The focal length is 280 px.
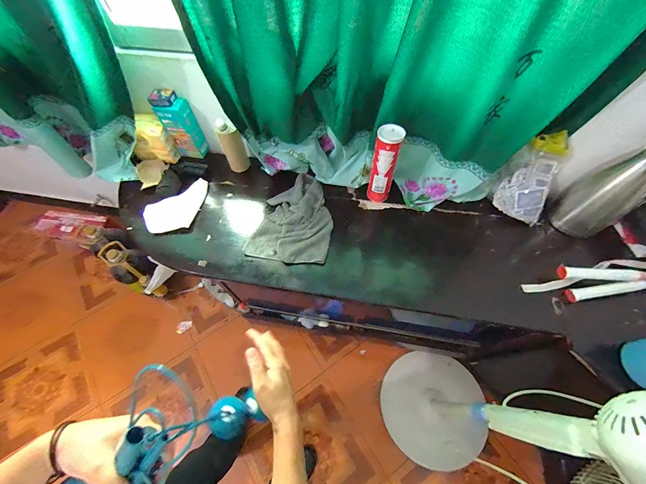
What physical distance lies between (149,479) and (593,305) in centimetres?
98.1

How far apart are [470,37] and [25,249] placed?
216.9 centimetres

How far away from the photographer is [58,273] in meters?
1.531

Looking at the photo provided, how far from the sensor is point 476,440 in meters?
1.006

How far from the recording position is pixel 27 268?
4.918 ft

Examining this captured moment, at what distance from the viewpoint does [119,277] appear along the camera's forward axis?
1.186 metres

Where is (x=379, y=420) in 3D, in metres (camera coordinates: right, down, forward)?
(0.223, 0.707, 1.098)

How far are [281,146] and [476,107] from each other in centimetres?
50.7

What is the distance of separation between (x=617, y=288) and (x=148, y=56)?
1.366 m

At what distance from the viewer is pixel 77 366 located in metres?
1.220

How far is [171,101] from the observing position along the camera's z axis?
83.8 centimetres

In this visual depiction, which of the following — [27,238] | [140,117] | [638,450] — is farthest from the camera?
[27,238]

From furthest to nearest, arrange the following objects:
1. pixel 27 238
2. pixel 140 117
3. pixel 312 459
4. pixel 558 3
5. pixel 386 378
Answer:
pixel 27 238
pixel 386 378
pixel 312 459
pixel 140 117
pixel 558 3

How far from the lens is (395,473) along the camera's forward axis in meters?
1.018

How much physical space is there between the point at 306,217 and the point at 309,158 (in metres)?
0.181

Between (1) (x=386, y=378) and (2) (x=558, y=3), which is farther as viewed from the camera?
(1) (x=386, y=378)

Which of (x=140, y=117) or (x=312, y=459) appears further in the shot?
(x=312, y=459)

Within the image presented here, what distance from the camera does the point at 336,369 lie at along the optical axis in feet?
3.921

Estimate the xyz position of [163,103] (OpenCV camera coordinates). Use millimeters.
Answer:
(-481, -418, 832)

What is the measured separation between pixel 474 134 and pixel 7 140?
182.4 cm

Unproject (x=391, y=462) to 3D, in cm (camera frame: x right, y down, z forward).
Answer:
(25.4, 82.1, 103.1)

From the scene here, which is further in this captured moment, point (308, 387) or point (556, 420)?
point (308, 387)

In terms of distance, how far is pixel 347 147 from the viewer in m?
0.808
